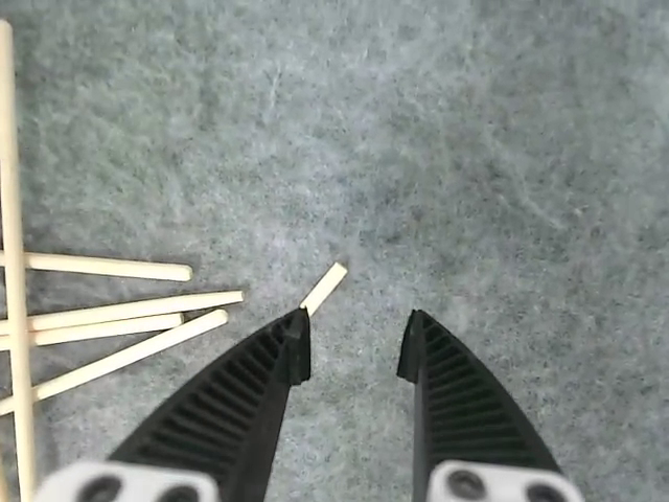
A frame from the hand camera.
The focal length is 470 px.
Tell me if the point at (96,170) is nearer to the camera than 5 inches.
Nope

How far is the point at (27,218) away from the point at (470,100)? Report lengths in inches. No need to be exact.
The distance of the point at (27,218) from the point at (470,100) is about 6 inches.

Work out how far the point at (146,471) is from the camera's viewpoint. Report lengths in inches. No need to be exact.
The z-distance from the camera to the point at (146,471) is 3 inches.

